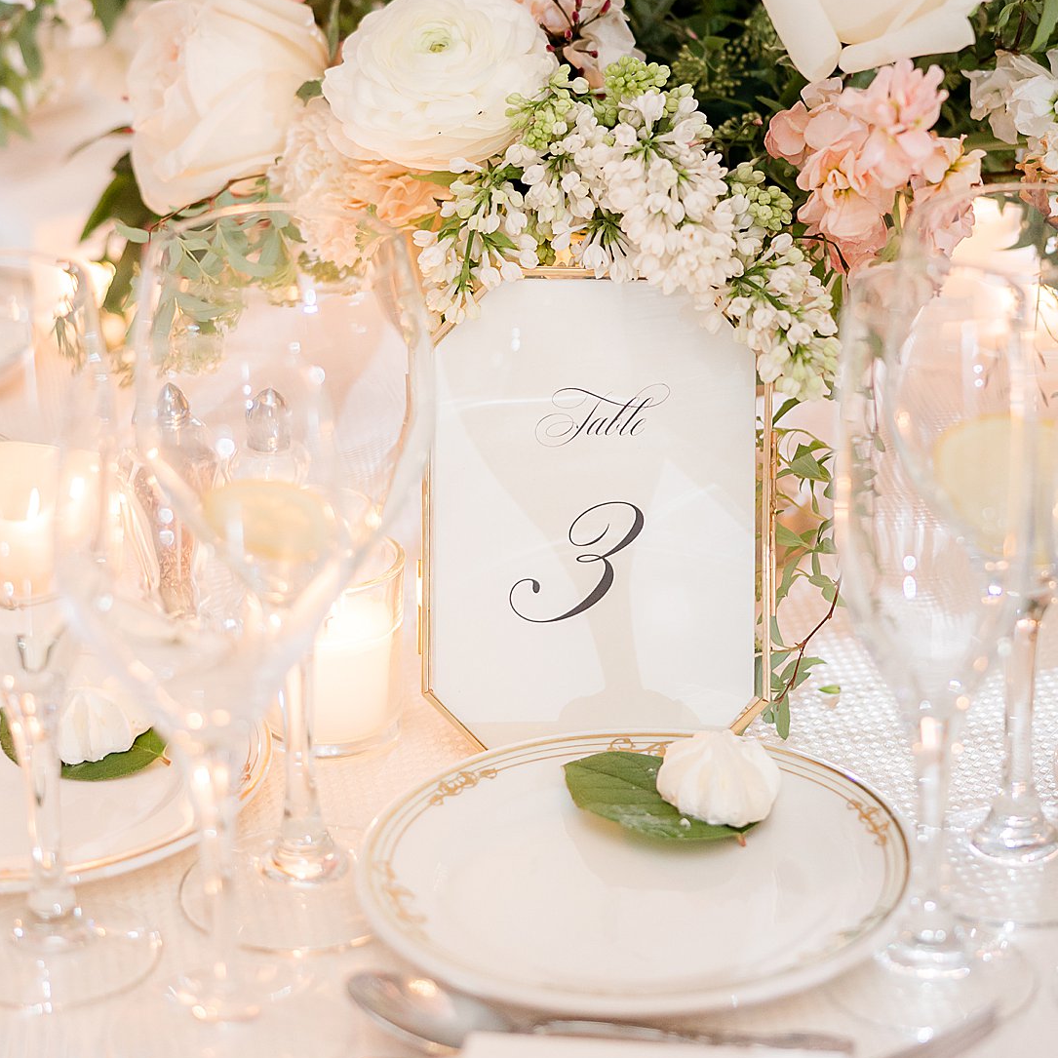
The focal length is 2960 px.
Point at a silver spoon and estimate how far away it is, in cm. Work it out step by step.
Location: (474, 1016)
Edges: (350, 994), (847, 1051)
Apparent span = sqrt((847 - 350)^2 + (1051 - 994)^2) = 500 px
Real span ≈ 13.4 cm
Depth = focal length * real span / apparent span = 2960 * 13.4 / 500 = 79.3 cm
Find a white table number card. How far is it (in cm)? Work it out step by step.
Location: (592, 517)
Edges: (587, 729), (596, 281)
Apparent span = sqrt((596 - 587)^2 + (729 - 281)^2) = 448 px
Real span ≈ 14.4 cm
Depth = focal length * real span / apparent span = 2960 * 14.4 / 448 = 95.1 cm
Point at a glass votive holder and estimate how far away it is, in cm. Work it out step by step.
Location: (361, 661)
Edges: (345, 754), (383, 541)
Apparent span = sqrt((383 - 345)^2 + (754 - 541)^2) = 216 px
Real span ≈ 6.9 cm
Depth = focal length * real span / apparent span = 2960 * 6.9 / 216 = 94.6 cm
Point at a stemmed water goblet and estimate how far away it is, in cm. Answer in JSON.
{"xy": [246, 554], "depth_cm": 83.8}
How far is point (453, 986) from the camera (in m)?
0.797
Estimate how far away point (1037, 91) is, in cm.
94.0
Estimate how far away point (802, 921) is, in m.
0.819
